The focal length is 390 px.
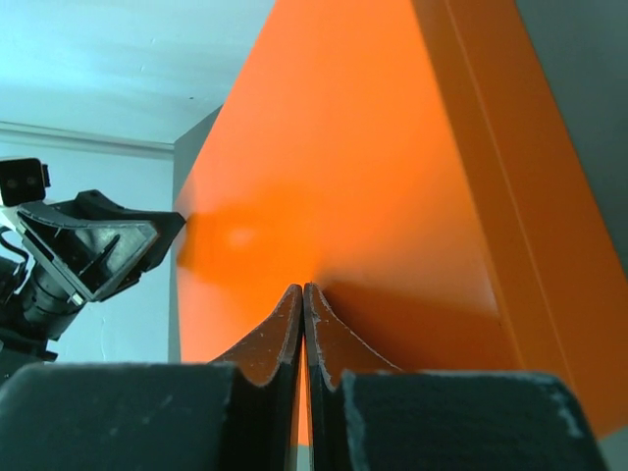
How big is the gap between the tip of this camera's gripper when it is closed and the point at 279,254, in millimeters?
31

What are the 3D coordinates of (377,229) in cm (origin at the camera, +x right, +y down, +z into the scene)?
(1.9, -0.3, 11.6)

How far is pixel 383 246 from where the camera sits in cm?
11.3

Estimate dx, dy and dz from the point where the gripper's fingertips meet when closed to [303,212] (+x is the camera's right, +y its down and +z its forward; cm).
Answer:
(0.0, -3.1, 0.6)

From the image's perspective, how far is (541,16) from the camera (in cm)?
13.9

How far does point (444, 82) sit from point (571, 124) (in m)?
0.063

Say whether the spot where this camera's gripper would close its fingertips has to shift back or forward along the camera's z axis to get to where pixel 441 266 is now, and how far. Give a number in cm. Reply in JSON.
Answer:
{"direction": "back", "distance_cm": 5.5}

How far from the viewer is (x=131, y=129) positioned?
2.090 ft

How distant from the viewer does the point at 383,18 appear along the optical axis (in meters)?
0.113

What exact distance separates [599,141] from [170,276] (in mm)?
783

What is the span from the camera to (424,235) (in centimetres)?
9.9

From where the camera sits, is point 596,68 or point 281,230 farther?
point 281,230

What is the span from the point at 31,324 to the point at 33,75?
10.20 inches

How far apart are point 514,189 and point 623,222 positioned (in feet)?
0.165

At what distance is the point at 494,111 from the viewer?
0.101m

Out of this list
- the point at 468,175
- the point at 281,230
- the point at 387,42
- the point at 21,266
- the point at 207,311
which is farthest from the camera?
the point at 21,266

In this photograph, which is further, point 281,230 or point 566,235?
point 281,230

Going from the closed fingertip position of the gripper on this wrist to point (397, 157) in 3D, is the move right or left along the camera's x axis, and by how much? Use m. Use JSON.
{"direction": "right", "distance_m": 0.027}

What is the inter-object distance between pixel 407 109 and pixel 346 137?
2.9 cm

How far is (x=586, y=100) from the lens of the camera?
126 mm

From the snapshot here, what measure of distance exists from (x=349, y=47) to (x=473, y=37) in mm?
40

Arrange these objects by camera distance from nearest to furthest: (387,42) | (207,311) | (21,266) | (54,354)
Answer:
(387,42)
(207,311)
(21,266)
(54,354)

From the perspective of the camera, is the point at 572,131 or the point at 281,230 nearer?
the point at 572,131

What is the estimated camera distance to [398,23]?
107 millimetres

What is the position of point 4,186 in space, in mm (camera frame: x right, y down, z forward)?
(-271, -45, 333)

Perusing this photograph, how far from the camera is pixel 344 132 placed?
0.130 m

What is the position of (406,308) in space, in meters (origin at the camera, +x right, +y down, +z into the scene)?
(0.025, 0.019, 0.104)
